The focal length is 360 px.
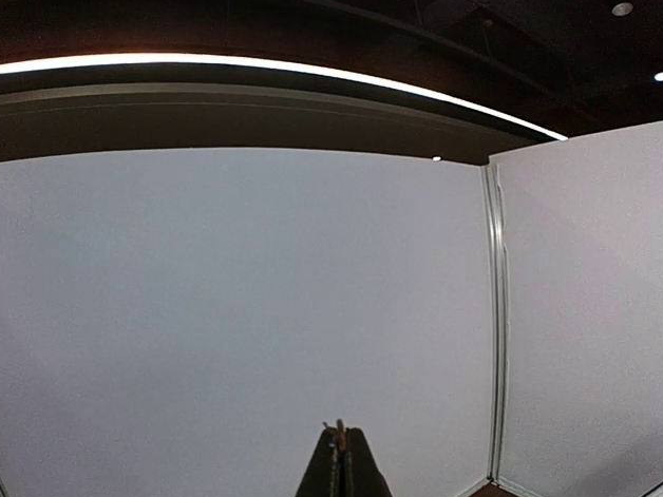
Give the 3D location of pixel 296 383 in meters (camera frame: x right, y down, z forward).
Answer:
(-0.066, 0.250, 0.624)

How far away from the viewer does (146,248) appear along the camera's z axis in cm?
51.6

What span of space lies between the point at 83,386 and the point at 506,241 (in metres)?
1.001

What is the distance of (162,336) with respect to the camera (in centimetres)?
52.0

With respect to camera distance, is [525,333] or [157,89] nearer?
[525,333]

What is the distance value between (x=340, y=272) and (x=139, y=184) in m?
0.397

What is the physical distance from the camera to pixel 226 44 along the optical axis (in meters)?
2.176

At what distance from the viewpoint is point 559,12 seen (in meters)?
2.048

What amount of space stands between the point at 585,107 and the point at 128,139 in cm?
451.6

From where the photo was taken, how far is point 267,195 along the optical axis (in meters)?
0.617

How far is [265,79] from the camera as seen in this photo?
2647mm

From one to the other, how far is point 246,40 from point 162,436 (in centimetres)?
254.3

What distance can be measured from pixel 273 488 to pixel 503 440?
0.701 meters

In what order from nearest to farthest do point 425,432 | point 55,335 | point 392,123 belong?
point 55,335 → point 425,432 → point 392,123

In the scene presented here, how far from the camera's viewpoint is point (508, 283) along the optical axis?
2.876 feet

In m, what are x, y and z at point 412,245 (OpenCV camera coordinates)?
(0.177, -0.007, 0.766)

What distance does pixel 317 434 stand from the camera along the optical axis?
634mm

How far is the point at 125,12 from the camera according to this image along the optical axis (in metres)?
1.833

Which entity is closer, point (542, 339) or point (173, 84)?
point (542, 339)

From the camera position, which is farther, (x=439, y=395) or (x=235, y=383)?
(x=439, y=395)

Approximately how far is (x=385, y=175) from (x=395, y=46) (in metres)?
2.467

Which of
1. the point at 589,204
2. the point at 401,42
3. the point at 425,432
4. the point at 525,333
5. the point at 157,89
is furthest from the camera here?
the point at 401,42

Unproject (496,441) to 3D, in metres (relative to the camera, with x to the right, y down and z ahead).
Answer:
(0.495, 0.576, 0.878)
